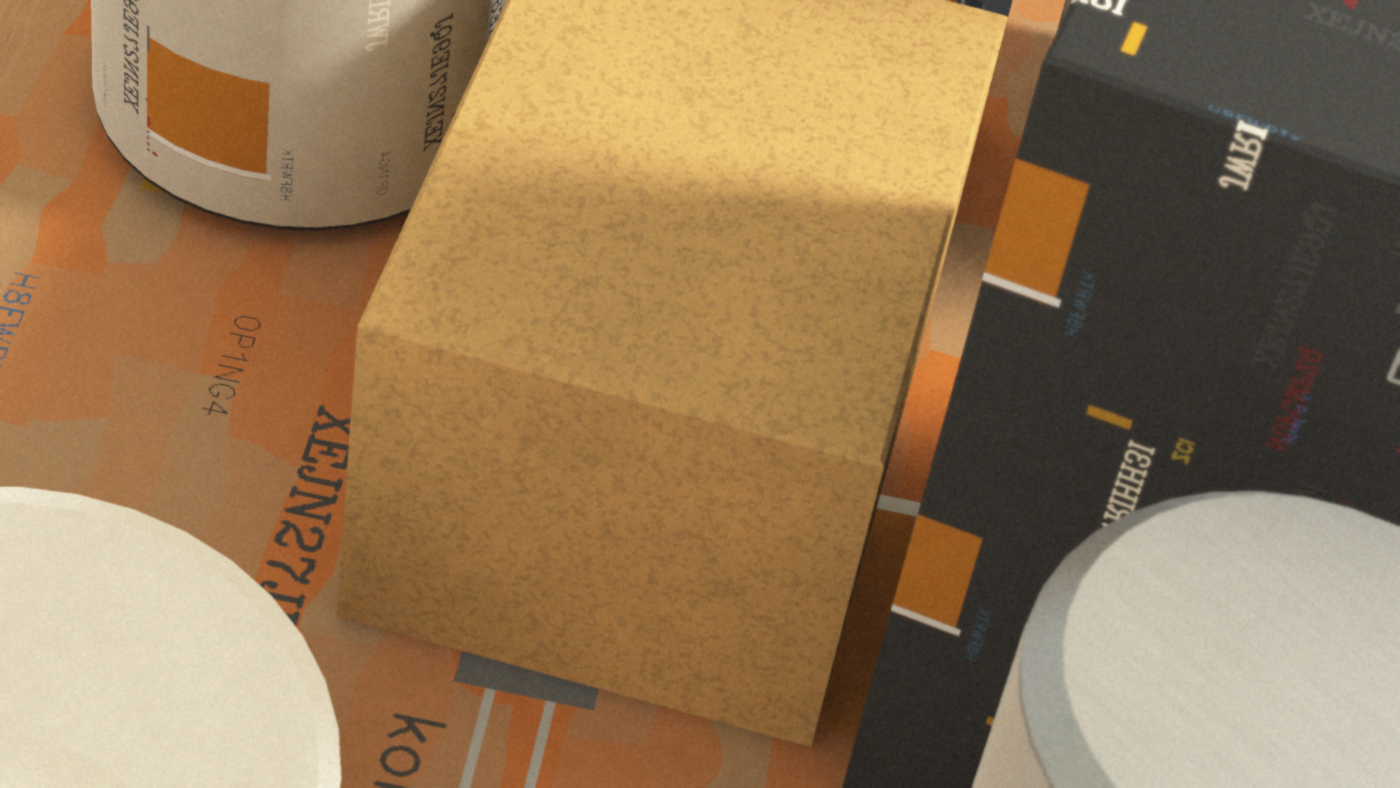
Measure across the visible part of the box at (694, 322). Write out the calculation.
Actual size ~ 7.8 cm
Opposite edges: (397, 241), (910, 382)
Size in the image = sqrt((910 - 397)**2 + (382 - 241)**2) = 532 px
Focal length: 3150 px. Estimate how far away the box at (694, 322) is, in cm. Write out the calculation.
Distance from the camera = focal length * actual size / size in the image = 3150 * 7.8 / 532 = 46.2 cm
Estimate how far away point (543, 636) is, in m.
0.488
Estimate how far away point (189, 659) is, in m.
0.465
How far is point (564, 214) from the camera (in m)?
0.469
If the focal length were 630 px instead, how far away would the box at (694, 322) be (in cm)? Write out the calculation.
Distance from the camera = focal length * actual size / size in the image = 630 * 7.8 / 532 = 9.2 cm
